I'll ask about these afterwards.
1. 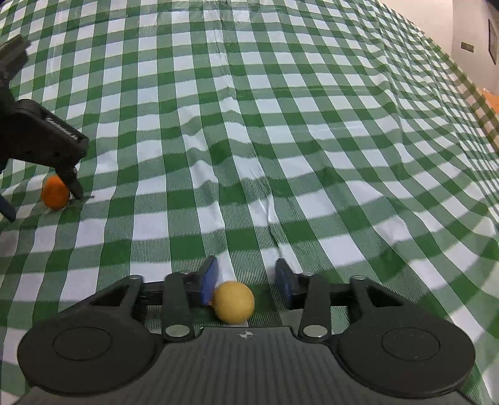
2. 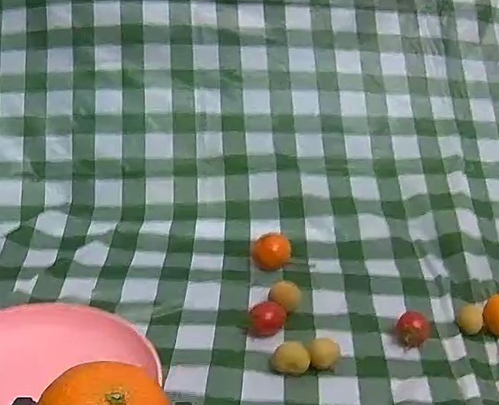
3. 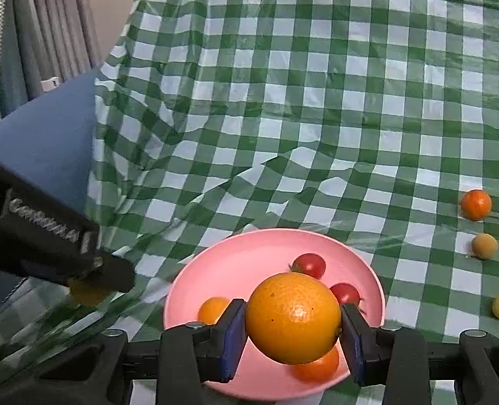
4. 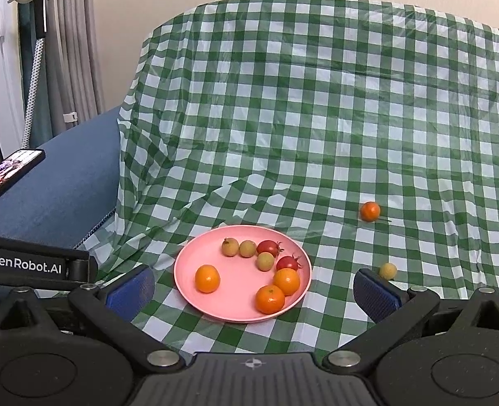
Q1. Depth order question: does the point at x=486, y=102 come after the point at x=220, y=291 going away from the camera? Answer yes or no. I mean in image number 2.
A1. Yes

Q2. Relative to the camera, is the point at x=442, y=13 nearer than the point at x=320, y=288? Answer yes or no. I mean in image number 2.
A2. No

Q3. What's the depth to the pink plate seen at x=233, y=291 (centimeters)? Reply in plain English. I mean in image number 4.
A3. Approximately 41.9 centimetres.

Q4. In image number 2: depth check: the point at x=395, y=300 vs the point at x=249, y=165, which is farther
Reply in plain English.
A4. The point at x=249, y=165 is farther.

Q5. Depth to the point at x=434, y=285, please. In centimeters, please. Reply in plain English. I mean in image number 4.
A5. I'd say 40.8 centimetres.

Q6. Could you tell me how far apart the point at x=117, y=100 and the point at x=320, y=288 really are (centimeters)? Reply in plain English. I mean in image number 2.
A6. Around 33.8 centimetres.

